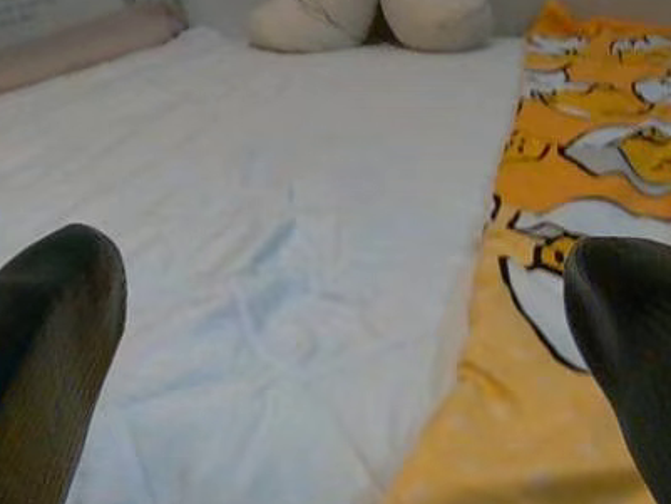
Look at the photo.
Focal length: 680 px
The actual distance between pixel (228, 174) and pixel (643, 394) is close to 63.2cm.
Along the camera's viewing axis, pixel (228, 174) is 69.5cm out.
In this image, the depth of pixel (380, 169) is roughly 69.3cm.
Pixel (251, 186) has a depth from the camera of 66.2cm.
